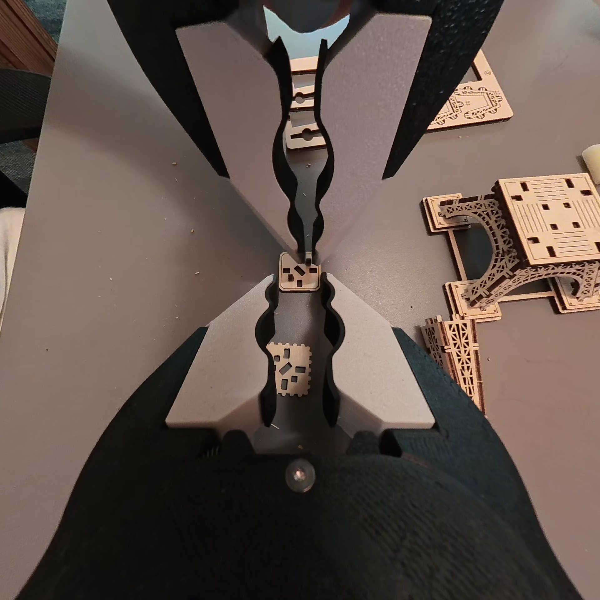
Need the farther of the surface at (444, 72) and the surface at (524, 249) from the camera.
The surface at (524, 249)
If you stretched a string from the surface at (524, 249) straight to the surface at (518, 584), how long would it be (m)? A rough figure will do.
About 0.12 m
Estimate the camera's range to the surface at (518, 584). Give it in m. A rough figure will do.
About 0.04 m
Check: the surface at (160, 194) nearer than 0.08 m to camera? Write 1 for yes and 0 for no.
0
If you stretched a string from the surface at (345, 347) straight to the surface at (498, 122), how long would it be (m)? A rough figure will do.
About 0.22 m
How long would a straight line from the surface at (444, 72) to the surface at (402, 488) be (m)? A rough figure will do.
About 0.10 m
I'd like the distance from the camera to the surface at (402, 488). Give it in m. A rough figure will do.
About 0.05 m
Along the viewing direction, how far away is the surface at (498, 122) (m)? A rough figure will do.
About 0.18 m
